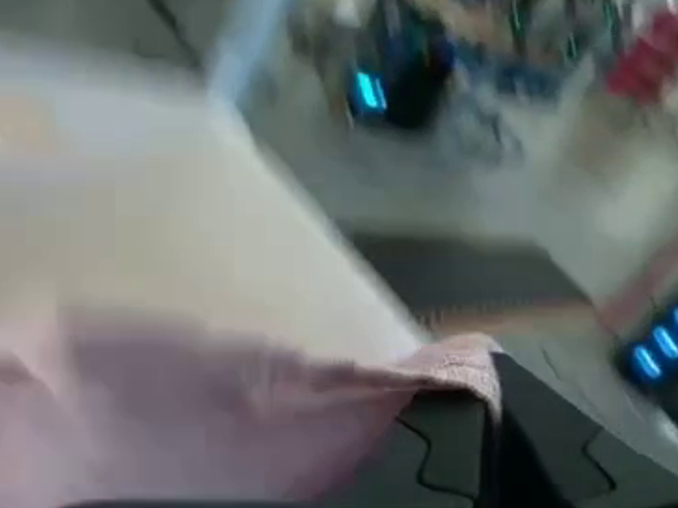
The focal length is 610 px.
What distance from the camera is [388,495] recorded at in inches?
2.21

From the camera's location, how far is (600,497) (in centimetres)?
5.2

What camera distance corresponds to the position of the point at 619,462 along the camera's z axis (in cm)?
6.0

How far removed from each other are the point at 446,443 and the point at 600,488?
18 mm

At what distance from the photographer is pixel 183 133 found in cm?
44.9

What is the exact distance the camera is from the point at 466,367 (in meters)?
0.09

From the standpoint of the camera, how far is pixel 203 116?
1.567ft

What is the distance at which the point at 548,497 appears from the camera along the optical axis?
0.188 ft

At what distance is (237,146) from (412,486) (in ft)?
1.40

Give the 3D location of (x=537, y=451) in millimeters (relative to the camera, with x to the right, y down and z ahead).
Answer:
(22, 22, 63)

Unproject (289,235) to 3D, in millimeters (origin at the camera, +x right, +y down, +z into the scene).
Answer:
(-31, -12, 406)

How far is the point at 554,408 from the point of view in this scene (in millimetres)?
74

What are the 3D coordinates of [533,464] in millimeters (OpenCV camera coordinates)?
(21, 23, 62)

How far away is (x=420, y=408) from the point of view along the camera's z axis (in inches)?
2.98
